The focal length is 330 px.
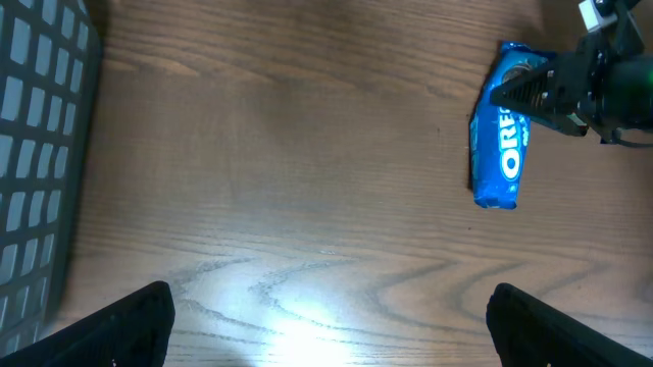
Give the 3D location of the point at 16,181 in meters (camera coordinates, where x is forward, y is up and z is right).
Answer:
(0.218, 0.002, -0.208)

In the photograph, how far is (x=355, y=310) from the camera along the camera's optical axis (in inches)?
14.01

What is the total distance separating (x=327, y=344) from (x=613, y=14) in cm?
40.5

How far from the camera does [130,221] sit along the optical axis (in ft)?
1.07

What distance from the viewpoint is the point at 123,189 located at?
325 mm

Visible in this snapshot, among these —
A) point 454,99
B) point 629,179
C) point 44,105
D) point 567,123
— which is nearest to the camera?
point 44,105

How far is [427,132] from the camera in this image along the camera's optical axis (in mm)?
368

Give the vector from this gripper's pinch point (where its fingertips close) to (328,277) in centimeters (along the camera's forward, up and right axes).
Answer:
(25.7, -6.6, 0.0)

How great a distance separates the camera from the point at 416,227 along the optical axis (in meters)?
0.37

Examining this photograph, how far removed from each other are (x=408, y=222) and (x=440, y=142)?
0.10m

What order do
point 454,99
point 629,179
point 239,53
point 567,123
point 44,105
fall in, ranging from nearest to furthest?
point 44,105 < point 567,123 < point 239,53 < point 454,99 < point 629,179

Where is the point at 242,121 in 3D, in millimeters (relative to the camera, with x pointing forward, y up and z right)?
(340, 64, -89)

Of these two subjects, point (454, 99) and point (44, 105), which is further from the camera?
point (454, 99)

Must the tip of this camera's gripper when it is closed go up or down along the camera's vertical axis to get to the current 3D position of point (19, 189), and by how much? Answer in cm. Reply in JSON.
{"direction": "up", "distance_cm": 3.0}

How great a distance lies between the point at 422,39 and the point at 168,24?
0.881 ft

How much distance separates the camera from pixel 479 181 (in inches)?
14.10

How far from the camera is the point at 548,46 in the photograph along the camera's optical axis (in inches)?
15.33

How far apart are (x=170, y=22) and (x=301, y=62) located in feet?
0.45

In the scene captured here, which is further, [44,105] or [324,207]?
[324,207]

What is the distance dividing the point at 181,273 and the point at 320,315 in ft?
0.49

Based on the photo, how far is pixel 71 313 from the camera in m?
0.32

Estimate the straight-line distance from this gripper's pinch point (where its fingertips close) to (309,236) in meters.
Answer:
0.26

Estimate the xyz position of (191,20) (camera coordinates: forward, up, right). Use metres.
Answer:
(0.334, 0.166, -0.140)

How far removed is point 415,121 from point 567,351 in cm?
32.2

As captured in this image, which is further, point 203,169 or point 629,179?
point 629,179

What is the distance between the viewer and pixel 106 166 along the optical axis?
0.32m

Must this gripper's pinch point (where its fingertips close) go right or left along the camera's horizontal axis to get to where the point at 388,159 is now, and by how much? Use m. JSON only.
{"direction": "right", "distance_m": 0.065}
